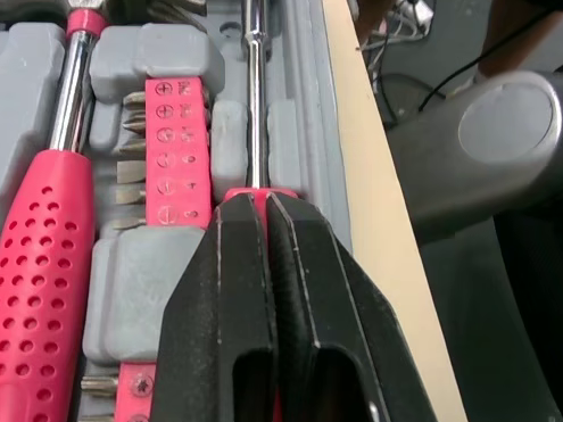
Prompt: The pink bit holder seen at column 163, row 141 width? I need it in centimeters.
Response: 1.6 centimeters

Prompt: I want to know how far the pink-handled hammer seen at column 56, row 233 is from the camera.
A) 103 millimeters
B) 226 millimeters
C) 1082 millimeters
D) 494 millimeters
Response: A

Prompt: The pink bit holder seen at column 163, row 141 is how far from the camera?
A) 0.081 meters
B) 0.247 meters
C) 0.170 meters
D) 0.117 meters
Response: D

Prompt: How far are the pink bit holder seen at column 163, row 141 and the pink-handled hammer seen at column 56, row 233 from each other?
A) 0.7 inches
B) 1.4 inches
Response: B

